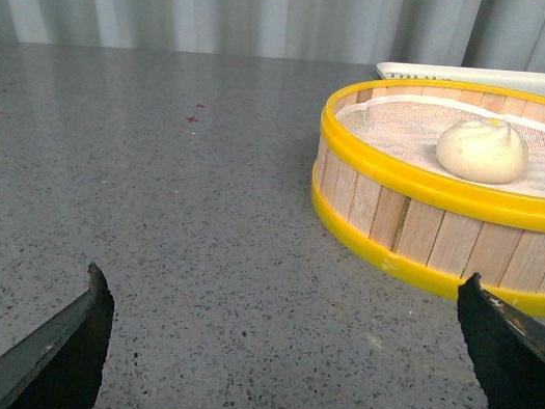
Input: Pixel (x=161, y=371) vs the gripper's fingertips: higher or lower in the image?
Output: Lower.
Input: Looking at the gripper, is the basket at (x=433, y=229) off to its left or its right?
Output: Right.
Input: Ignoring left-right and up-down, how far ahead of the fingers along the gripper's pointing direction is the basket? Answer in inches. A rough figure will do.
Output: About 4 inches.
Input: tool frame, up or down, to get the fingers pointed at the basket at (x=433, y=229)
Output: Down.
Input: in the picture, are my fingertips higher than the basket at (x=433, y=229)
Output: No.
